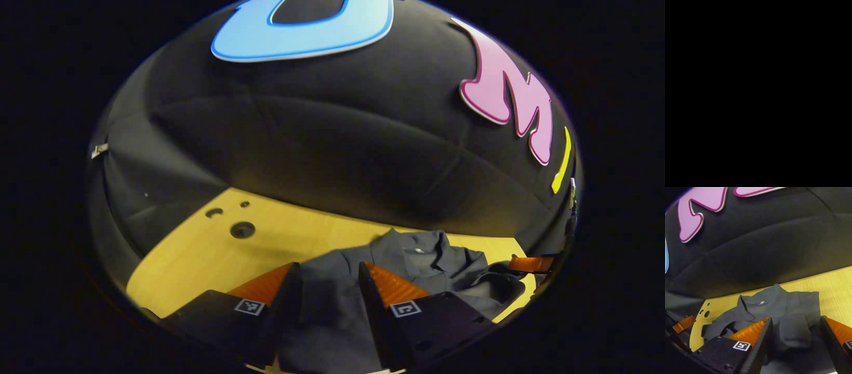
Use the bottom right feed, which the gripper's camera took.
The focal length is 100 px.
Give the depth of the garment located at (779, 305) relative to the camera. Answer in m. About 0.282 m.
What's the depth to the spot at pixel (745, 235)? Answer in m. About 0.213 m.
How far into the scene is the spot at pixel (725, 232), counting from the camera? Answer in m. About 0.211 m.
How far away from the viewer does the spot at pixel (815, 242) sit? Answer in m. About 0.199 m.
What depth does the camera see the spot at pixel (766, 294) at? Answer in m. About 0.347 m.
